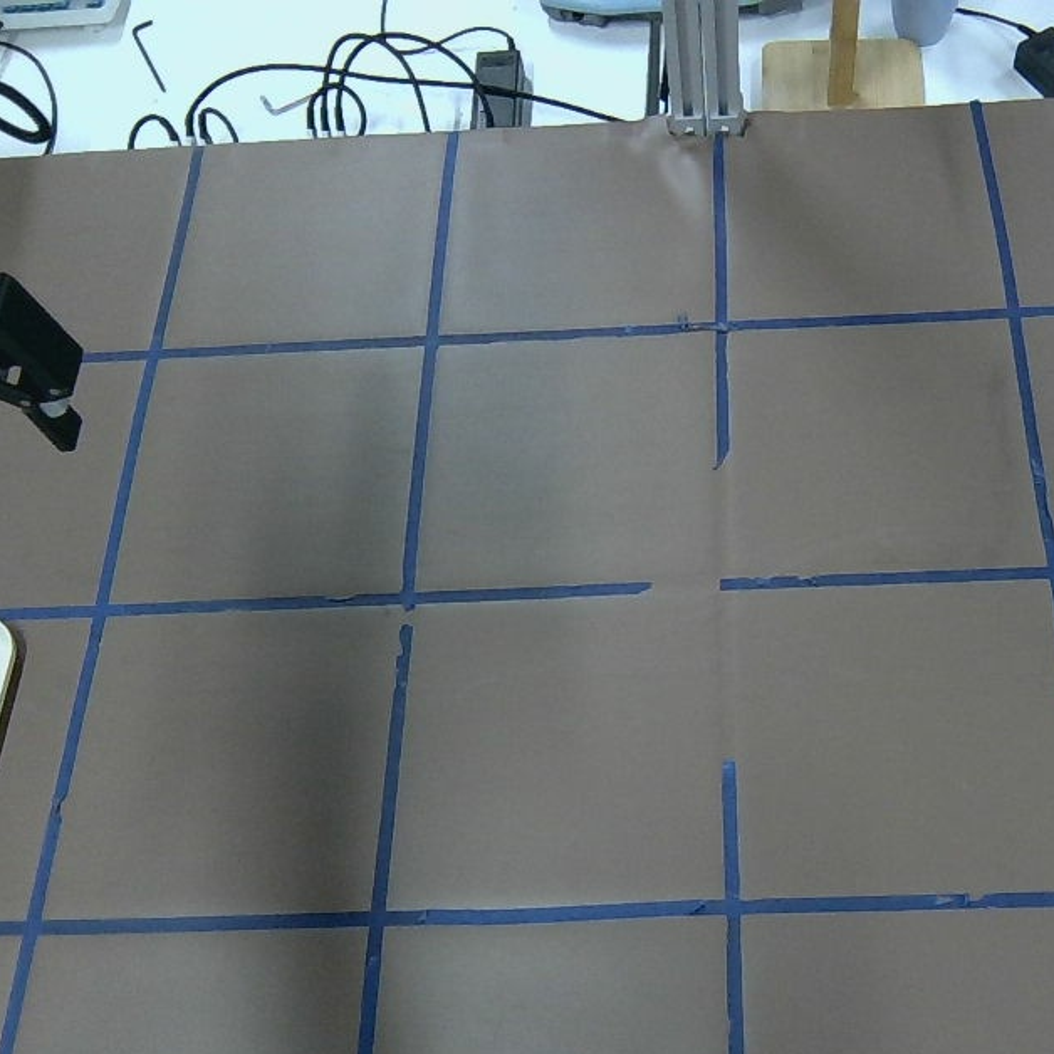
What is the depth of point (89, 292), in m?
1.038
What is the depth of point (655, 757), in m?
0.830
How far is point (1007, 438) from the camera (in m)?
0.922
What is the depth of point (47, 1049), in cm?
77.1
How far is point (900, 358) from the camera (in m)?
0.954
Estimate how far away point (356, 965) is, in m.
0.785
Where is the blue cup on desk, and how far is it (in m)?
(923, 22), 1.179 m
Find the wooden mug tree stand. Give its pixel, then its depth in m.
(843, 71), 1.149 m
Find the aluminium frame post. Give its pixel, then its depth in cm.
(704, 88), 101.8 cm
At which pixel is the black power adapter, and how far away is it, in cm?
(1046, 59), 116.0 cm
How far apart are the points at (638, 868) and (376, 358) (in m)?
0.490
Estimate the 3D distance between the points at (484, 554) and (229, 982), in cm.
34.8
